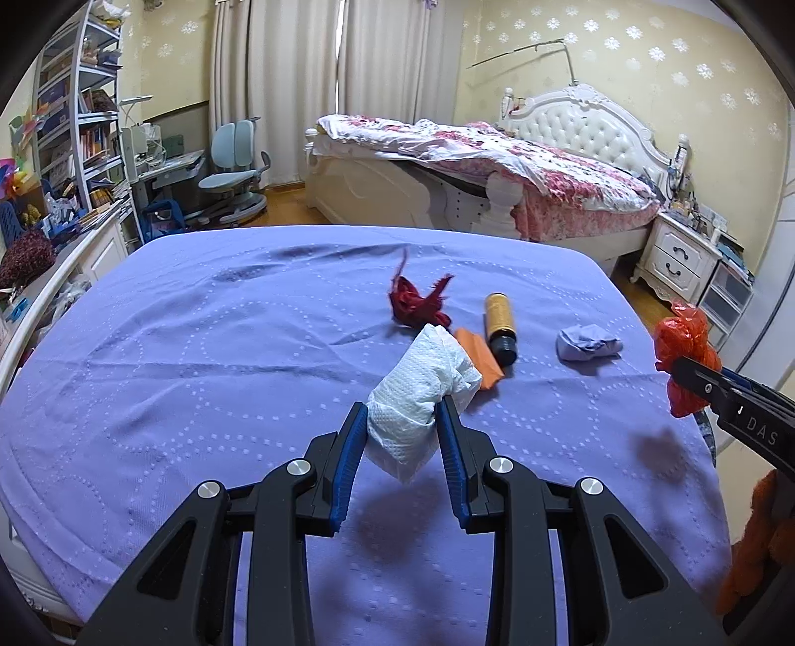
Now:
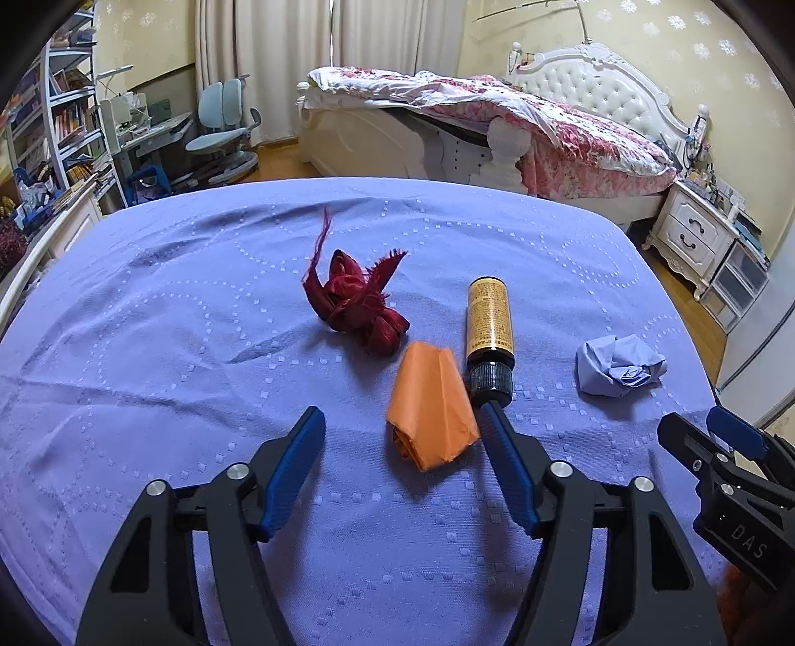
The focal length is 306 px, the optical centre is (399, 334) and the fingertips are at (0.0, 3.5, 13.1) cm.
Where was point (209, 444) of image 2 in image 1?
[327, 392]
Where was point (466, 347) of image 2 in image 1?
[487, 333]
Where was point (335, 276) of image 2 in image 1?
[402, 292]
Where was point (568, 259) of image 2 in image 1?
[550, 284]
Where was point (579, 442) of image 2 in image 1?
[562, 385]
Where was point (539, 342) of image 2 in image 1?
[532, 333]
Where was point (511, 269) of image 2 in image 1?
[511, 291]
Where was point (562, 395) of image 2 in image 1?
[549, 361]
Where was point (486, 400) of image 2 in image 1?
[502, 359]
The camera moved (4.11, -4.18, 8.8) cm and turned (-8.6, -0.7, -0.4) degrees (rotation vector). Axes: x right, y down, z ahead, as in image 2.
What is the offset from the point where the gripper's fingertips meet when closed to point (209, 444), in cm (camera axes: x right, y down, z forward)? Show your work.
Match in image 1: (327, 392)
Lens distortion: too large to triangulate
Depth by eye ≈ 11.3 cm
Right of the camera ≈ -8.7 cm
Down from the camera ≈ 5.0 cm
Offset = (right, down, depth) − fingertips = (-8.7, 5.0, 11.3) − (0.0, 3.5, 13.1) = (-8.7, 1.5, -1.8) cm
Between the fingers? no
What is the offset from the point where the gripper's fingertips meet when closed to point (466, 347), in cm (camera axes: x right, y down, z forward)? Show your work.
Match in image 1: (487, 333)
Lens distortion: small
With the camera's turn undone = (487, 333) rotated by (8.6, 0.7, 0.4) degrees = (492, 287)
Shift in y = 287 − 347 = -60 px
Pixels from centre = 287 − 334 = -47 px
Depth = (focal length × move down − pixels from centre × move ahead) ÷ shift = (306 × (-4.18) − (-47) × 8.8) ÷ (-60) = (-1279.08 − (-413.6)) ÷ (-60) = -865.48 ÷ (-60) = 14.4 cm
Right of the camera = (x − centre x) × depth ÷ focal length = (466 − 399) × 14.4 ÷ 306 = 3.2 cm
Down from the camera = (y − centre y) × depth ÷ focal length = (347 − 334) × 14.4 ÷ 306 = 0.6 cm
Offset = (right, down, depth) − fingertips = (3.2, 0.6, 14.4) − (0.0, 3.5, 13.1) = (3.2, -2.9, 1.3) cm
Between the fingers? no
